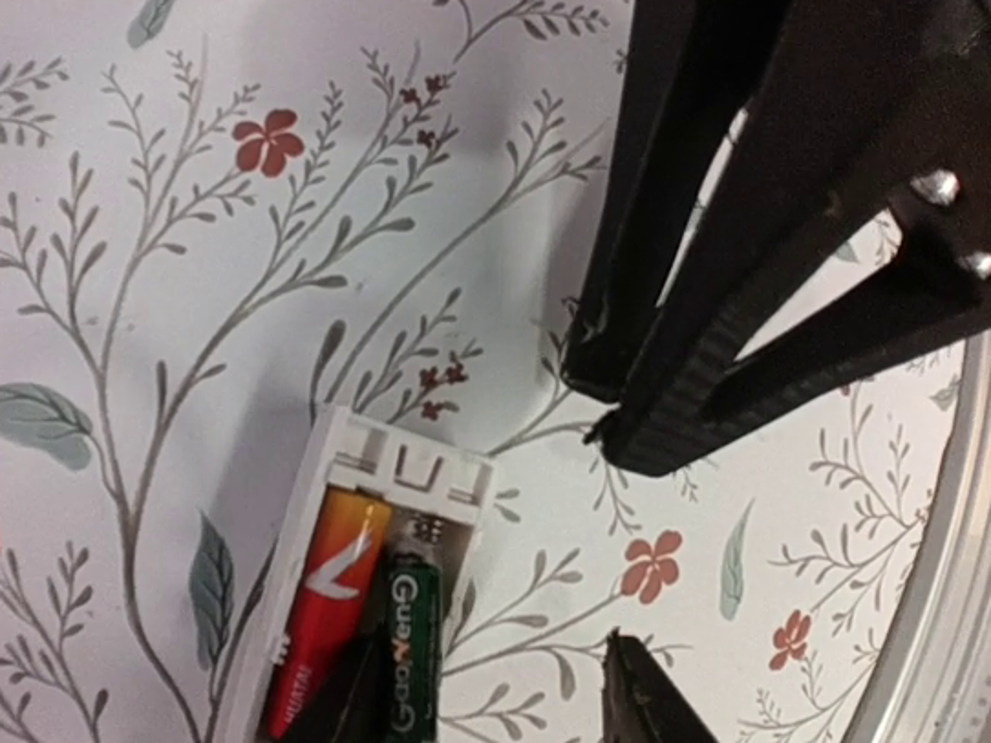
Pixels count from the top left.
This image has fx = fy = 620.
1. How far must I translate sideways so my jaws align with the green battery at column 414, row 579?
It's 1.2 cm to the left.
